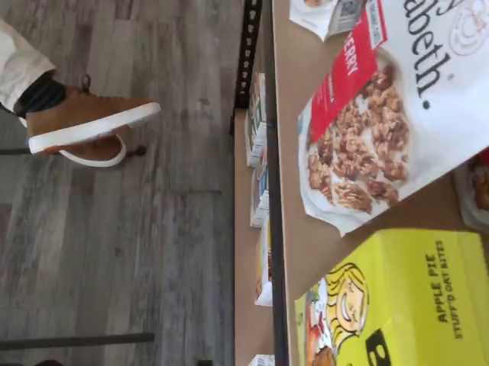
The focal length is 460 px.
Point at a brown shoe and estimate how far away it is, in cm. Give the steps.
Position in the image: (85, 116)
Edge pixels: (82, 89), (97, 136)
Size in pixels = √((97 − 82)² + (136 − 89)²) = 49 px
Real size ≈ 11.8 cm
Depth = focal length × real size ÷ size in pixels = 460 × 11.8 ÷ 49 = 110.8 cm
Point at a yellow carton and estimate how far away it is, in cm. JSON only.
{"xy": [405, 301], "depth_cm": 18.9}
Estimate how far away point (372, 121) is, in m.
0.275
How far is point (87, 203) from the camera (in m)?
1.138
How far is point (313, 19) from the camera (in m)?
0.445
